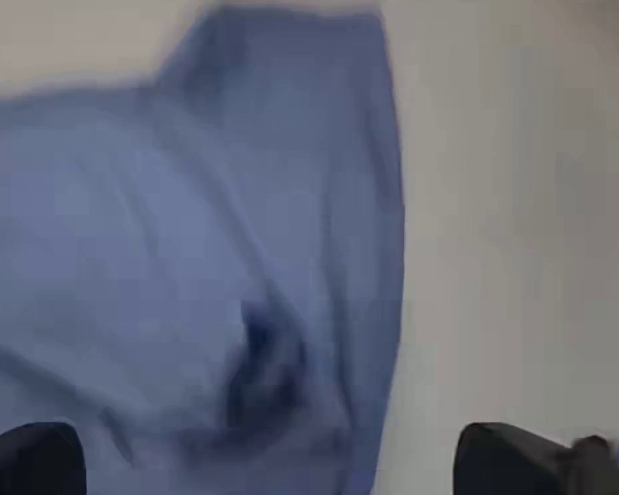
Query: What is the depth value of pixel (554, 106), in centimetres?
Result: Roughly 30.8 centimetres from the viewpoint.
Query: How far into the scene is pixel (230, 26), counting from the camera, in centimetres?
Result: 34.9 centimetres from the camera.
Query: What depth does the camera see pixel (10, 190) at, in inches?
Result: 10.3 inches, roughly.
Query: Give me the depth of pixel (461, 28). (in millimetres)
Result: Roughly 357 millimetres.
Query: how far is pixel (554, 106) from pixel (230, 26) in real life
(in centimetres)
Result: Roughly 33.9 centimetres in a straight line.
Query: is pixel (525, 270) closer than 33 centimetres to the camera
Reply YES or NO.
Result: YES
